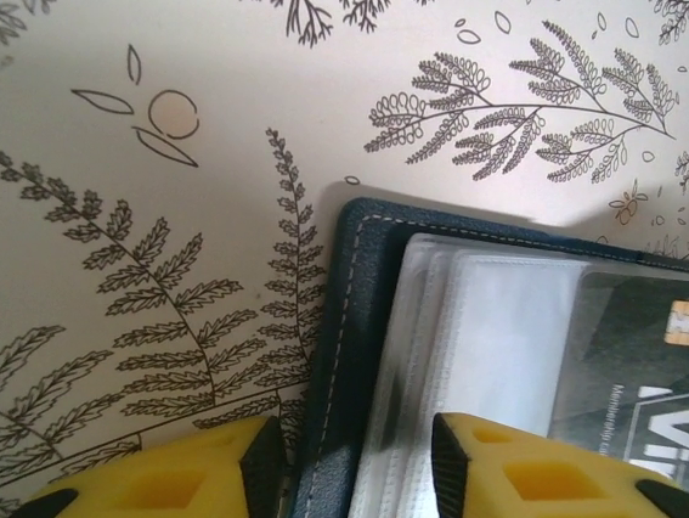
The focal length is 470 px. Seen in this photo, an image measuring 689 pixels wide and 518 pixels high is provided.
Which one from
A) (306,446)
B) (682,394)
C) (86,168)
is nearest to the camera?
(86,168)

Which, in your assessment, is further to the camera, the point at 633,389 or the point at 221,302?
the point at 633,389

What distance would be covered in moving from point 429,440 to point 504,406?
0.025 m

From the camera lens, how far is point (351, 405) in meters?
0.095

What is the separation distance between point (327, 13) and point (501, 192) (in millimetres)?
56

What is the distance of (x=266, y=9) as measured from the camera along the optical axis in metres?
0.076

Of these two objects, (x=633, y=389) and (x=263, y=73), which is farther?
(x=633, y=389)

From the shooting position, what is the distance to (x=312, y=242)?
8.9cm

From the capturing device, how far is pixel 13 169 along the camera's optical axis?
0.209 ft

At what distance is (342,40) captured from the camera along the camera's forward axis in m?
0.083

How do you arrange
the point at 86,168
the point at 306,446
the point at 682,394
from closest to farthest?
the point at 86,168, the point at 306,446, the point at 682,394

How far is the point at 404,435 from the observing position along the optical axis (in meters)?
0.098

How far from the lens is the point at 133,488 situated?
6.5 cm

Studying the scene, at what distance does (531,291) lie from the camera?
11.2cm

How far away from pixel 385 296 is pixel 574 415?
6.9 cm

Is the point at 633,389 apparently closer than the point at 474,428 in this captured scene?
No

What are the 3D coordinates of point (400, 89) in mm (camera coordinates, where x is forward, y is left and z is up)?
(91, -11, 33)

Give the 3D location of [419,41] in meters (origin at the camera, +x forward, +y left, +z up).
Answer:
(0.091, -0.015, 0.042)

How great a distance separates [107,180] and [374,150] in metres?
0.047

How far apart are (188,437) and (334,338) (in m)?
0.031

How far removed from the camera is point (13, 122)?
6.3 cm

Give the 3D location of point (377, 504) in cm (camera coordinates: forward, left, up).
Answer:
(10.0, -0.7, -5.2)
